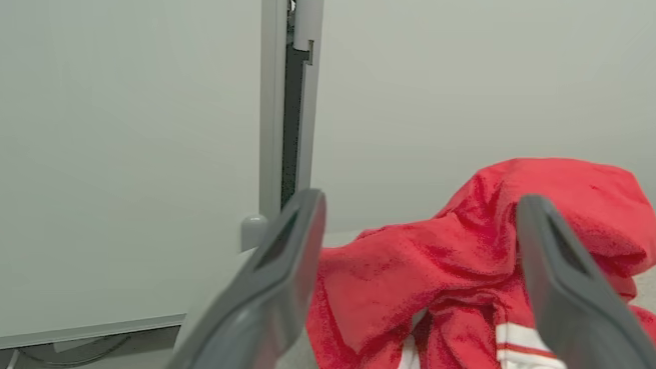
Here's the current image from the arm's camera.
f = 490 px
[request] The point at (15, 113) is it farther from camera than the clothing located at (478, 296)?
[reply] yes
[request] does the point at (352, 42) exceed 1400 mm in distance from the camera
[reply] no
[request] The point at (617, 35) is how far from the camera? A rough figure will do.
[reply] 777 mm
[request] How far is it from the point at (639, 40) over to the clothing located at (478, 296)? A rough figure will do.
[reply] 793 mm
